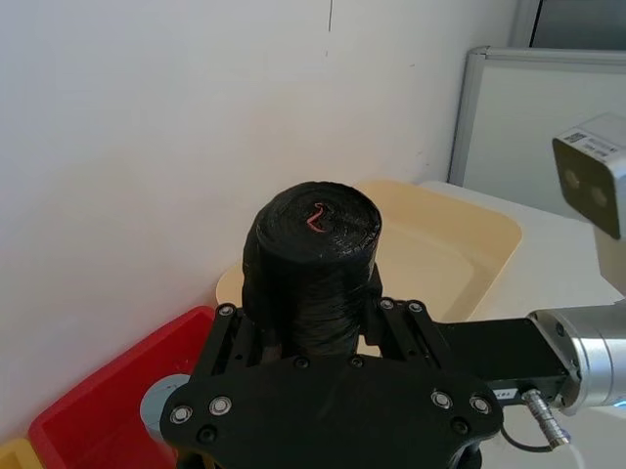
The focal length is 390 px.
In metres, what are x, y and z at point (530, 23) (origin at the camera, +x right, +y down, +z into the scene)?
(0.584, -0.568, 1.018)

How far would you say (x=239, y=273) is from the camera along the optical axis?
1.503 feet

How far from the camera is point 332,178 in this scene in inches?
22.09

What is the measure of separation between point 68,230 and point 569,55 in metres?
0.89

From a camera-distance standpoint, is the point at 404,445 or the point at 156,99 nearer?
the point at 404,445

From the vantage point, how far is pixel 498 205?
70.3cm

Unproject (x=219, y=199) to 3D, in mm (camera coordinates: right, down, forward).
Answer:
(-98, -39, 410)

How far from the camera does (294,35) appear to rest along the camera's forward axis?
416 mm

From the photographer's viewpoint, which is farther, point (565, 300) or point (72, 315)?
point (565, 300)

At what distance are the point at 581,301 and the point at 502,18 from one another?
751 mm

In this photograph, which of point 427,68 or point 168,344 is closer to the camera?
point 168,344

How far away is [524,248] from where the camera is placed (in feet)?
1.94

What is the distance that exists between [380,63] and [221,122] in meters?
0.30

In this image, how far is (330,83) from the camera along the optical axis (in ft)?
1.60

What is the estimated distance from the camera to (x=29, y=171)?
0.27 metres

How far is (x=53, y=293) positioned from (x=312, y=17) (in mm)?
379

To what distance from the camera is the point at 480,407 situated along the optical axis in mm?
102
